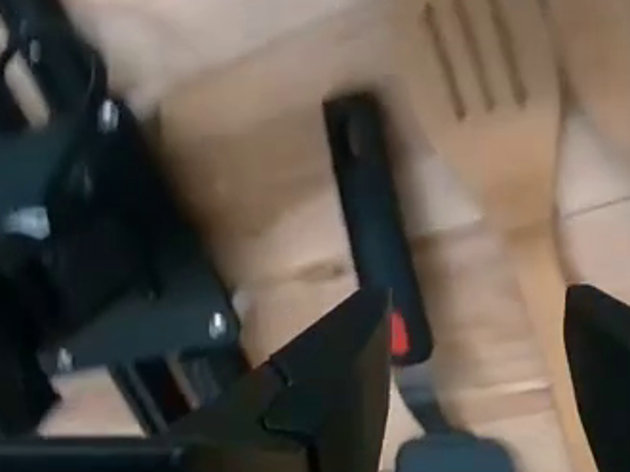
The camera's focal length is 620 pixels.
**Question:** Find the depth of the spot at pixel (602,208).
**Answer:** It's 0.230 m away.

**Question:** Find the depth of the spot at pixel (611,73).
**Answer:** It's 0.205 m away.

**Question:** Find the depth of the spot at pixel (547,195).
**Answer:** It's 0.235 m away.

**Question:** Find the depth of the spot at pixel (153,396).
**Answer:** It's 0.347 m away.

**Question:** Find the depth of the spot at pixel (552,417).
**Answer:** It's 0.283 m away.

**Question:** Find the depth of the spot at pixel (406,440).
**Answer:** It's 0.323 m away.

